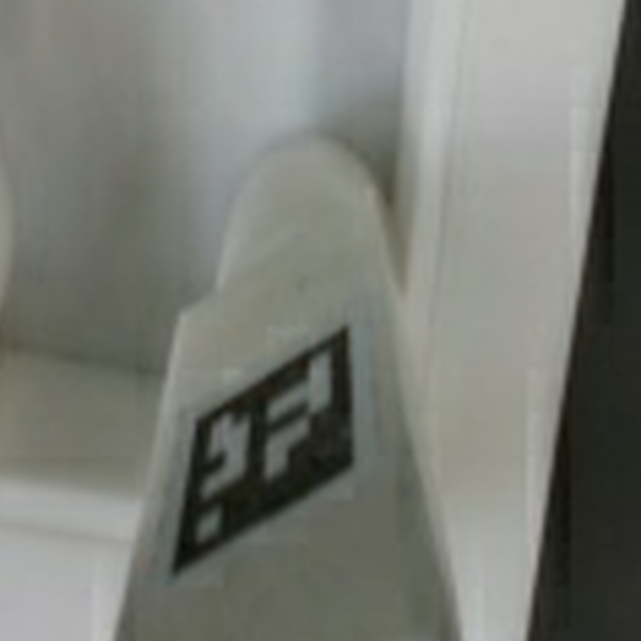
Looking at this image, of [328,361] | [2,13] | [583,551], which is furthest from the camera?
[583,551]

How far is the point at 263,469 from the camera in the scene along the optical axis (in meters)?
0.09

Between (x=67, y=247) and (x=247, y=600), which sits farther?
(x=67, y=247)

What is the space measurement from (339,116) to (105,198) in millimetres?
42

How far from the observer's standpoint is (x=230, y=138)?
0.484 feet

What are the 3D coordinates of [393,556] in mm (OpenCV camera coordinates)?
(6, 12, 75)

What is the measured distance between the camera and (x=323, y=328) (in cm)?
10.6

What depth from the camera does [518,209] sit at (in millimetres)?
123

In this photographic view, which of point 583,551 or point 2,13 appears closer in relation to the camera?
point 2,13

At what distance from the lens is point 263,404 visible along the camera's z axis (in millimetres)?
100

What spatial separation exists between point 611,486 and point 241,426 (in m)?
0.10

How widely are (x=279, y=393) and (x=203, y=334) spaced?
0.068 feet

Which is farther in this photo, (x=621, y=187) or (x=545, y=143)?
(x=621, y=187)

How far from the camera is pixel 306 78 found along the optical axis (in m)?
0.14

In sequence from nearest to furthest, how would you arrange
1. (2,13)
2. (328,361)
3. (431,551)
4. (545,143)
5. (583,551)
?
(431,551)
(328,361)
(545,143)
(2,13)
(583,551)

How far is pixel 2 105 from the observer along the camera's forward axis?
0.478 ft

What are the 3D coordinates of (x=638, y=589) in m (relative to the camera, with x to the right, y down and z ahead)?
(0.063, 0.030, 0.172)

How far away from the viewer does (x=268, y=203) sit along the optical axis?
0.450 ft

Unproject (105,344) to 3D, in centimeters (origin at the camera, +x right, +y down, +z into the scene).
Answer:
(-3.9, 0.3, 15.6)

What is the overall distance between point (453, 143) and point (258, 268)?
0.03m

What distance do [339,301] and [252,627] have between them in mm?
37

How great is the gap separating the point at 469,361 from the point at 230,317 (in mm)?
37

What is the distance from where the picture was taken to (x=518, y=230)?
12.4cm
